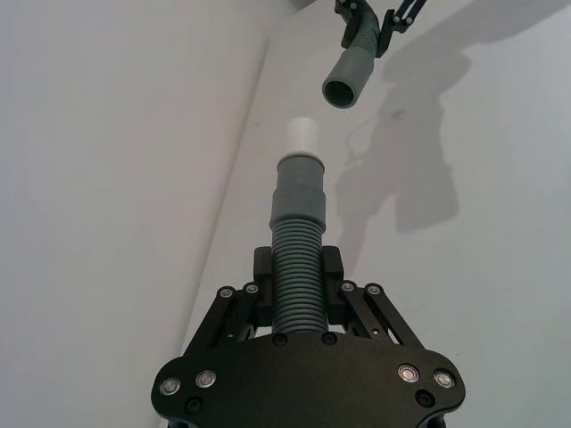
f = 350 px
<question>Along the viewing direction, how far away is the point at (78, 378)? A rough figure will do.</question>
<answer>34 cm</answer>
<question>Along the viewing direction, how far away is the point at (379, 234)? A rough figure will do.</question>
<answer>34 cm</answer>
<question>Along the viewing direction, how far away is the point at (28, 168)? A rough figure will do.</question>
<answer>32 cm</answer>
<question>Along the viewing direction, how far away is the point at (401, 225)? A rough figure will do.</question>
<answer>33 cm</answer>
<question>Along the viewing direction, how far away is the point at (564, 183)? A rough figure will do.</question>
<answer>28 cm</answer>
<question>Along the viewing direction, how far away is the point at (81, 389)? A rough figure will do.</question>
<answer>34 cm</answer>
